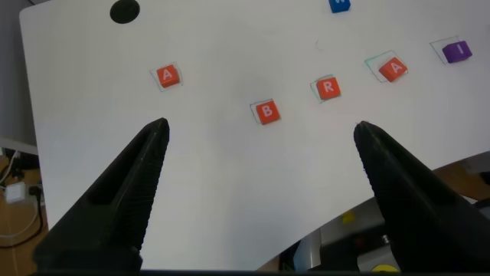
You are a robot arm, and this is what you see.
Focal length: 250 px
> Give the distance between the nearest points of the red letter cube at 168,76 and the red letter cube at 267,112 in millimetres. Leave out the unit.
140
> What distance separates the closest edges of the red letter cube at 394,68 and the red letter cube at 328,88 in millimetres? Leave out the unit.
83
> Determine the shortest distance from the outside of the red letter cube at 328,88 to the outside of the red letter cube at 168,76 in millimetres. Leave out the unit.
229
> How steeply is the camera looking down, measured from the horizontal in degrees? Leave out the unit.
75
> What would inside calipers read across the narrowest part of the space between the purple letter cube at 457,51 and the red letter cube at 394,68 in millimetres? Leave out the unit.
81
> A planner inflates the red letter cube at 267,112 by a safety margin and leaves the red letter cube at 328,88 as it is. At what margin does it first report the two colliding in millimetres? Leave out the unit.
76
